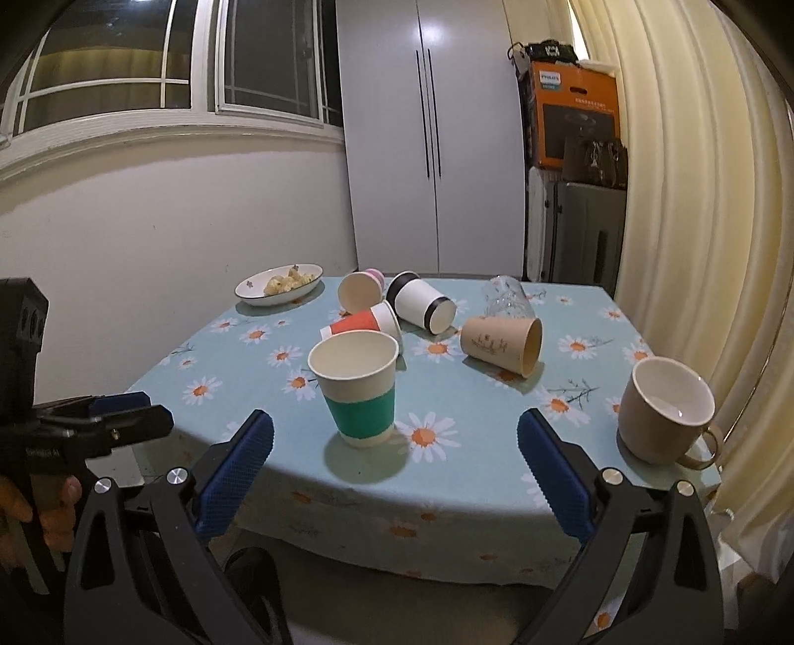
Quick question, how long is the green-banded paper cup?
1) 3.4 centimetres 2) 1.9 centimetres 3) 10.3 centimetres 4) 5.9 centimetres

3

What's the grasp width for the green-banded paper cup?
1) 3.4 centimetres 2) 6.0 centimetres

2

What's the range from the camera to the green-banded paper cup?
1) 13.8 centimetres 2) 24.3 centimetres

2

